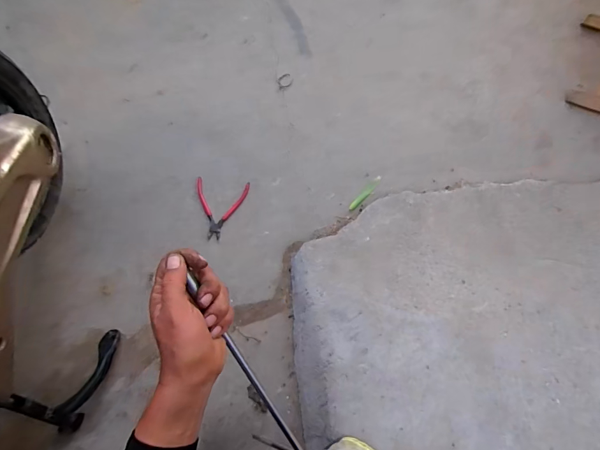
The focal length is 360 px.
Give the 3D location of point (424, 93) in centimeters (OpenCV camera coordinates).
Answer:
(31.2, -32.8, 90.0)

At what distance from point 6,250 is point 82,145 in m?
0.408

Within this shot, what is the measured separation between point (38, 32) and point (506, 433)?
134.7cm

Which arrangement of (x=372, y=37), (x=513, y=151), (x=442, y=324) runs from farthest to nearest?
(x=372, y=37) → (x=513, y=151) → (x=442, y=324)

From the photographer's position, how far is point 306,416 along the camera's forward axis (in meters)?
0.666

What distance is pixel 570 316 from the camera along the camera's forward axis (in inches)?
26.30

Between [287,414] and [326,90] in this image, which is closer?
[287,414]

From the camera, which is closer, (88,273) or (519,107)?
(88,273)

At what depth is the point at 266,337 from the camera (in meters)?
0.718

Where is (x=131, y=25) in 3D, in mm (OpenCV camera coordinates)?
(-425, -504, 909)

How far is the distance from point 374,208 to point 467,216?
19.1cm

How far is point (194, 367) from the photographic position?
0.326 metres

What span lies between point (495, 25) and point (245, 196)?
79.9 centimetres

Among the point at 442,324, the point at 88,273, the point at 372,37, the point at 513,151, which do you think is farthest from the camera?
the point at 372,37

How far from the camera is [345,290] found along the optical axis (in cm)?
69.8

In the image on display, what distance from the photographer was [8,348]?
1.634ft

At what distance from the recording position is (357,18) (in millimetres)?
941

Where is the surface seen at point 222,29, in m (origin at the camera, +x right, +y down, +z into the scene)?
(-0.202, -0.509, 0.937)

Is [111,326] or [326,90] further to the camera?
[326,90]

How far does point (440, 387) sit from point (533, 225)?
0.382m

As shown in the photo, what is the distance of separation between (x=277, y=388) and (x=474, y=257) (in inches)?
18.20

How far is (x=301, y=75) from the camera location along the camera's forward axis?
0.911m

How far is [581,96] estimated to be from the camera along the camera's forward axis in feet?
2.806
